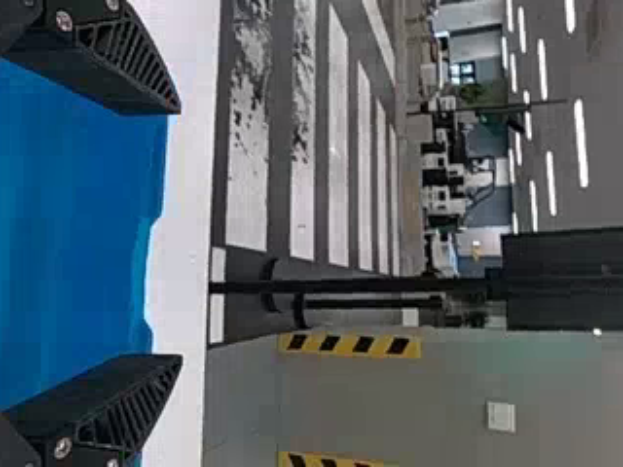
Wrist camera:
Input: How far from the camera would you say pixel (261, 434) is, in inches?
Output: About 85.6 in.
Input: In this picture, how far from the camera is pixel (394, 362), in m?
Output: It's about 2.168 m away.
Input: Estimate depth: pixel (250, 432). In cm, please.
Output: The camera is 207.1 cm from pixel (250, 432).
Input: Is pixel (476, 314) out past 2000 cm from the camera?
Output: no
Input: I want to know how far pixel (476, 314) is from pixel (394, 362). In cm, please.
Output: roughly 1125.0 cm
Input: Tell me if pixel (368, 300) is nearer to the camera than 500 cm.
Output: yes
